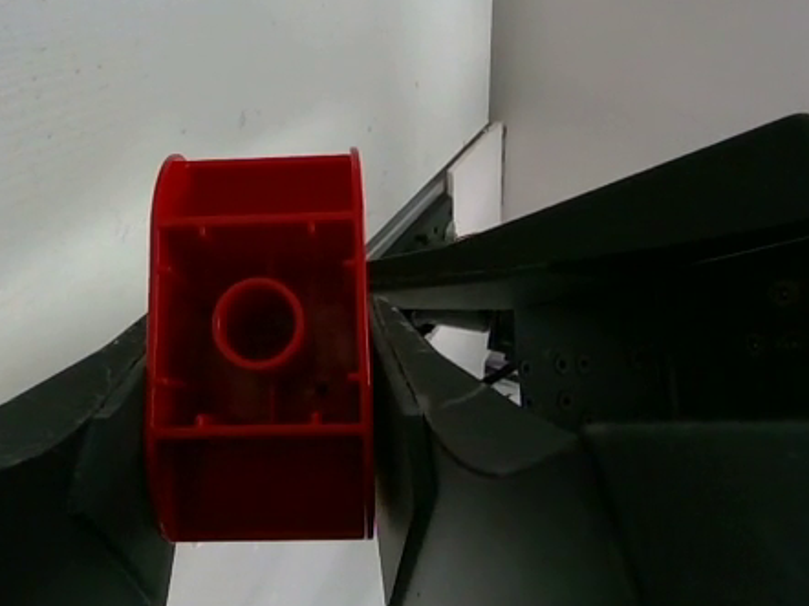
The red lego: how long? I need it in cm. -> 5.9
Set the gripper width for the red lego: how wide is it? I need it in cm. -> 3.3
